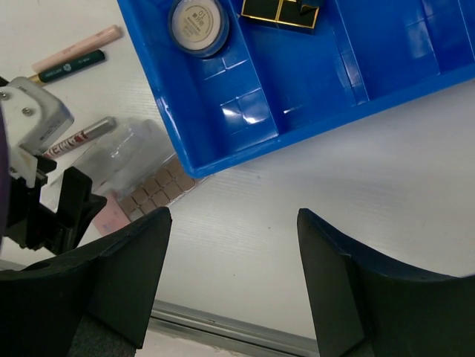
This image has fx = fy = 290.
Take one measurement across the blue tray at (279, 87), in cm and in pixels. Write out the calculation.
Physical size: about 23.8 cm
Opposite edges: (151, 88), (443, 88)
Size in pixels = 443 - 151 = 292 px
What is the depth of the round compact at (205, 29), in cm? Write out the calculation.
Physical size: about 6.2 cm
Opposite edges: (169, 29), (228, 29)
Size in pixels = 228 - 169 = 59 px
Distance = focal length * physical size / size in pixels = 290 * 6.2 / 59 = 30.5 cm
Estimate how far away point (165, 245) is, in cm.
14.5
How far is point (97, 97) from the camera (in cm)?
36.9
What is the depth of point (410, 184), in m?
0.307
